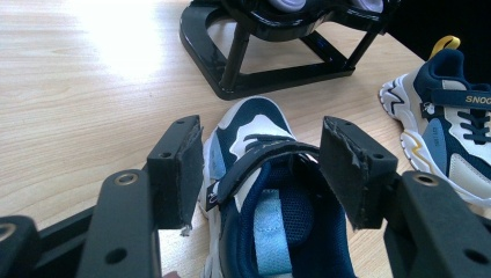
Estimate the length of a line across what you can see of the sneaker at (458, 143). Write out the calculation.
True size ≈ 18.8 cm
Endpoints: (422, 66), (487, 205)
Size in pixels = √((487 − 422)² + (205 − 66)²) = 153 px
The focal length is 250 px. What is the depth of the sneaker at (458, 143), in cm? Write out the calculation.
Depth = focal length × true size / size in pixels = 250 × 18.8 / 153 = 30.7 cm
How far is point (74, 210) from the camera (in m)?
0.184
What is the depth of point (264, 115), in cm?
23.5
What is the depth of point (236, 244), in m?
0.128
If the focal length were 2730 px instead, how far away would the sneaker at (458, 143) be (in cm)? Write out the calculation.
Depth = focal length × true size / size in pixels = 2730 × 18.8 / 153 = 335.5 cm
